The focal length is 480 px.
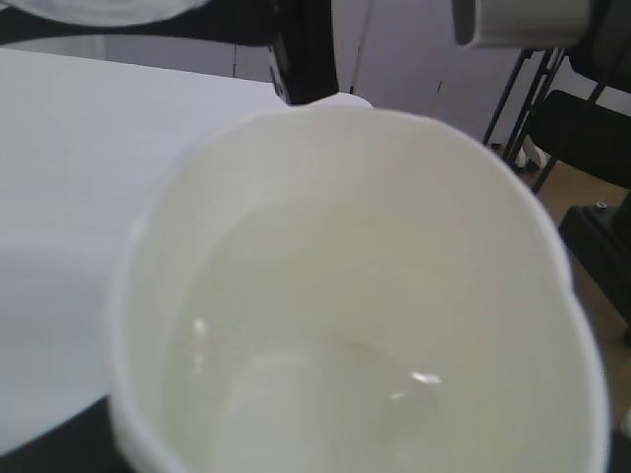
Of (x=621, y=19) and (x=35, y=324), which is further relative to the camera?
(x=621, y=19)

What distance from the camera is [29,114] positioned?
0.352 meters

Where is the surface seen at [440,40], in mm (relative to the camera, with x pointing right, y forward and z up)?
(442, 1730, 637)

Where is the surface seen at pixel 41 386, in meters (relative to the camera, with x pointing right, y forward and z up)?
(-0.108, 0.192, -0.065)

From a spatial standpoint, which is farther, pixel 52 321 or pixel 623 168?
pixel 623 168

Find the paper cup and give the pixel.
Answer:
(345, 297)

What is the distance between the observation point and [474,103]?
1.903 metres

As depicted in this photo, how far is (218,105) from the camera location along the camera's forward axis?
1.358 ft

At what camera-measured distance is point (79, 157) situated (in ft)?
1.050

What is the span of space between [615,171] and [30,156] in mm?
1314

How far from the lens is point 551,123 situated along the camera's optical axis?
144.9 centimetres

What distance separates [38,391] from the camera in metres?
0.190

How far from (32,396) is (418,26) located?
1737 mm

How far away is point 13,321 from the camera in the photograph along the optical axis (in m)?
0.213

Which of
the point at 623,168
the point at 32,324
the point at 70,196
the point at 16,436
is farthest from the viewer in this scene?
the point at 623,168

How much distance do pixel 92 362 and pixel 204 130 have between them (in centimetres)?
21.5

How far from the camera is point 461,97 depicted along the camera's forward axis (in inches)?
74.08

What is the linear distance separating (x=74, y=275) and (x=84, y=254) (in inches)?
0.60
